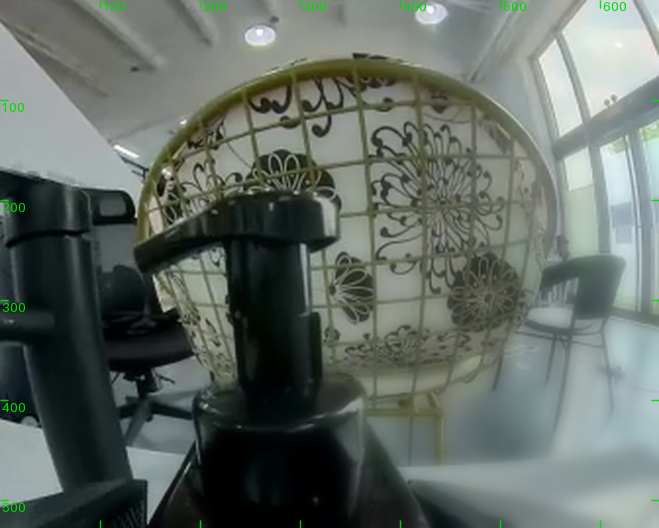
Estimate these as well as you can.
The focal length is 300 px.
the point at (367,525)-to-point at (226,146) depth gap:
16 centimetres.
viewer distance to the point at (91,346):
10 centimetres.
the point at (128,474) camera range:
11 centimetres.
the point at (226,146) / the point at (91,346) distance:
18 centimetres.
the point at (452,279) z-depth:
27 centimetres.
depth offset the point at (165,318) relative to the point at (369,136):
95 centimetres.
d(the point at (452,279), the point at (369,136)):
14 centimetres.
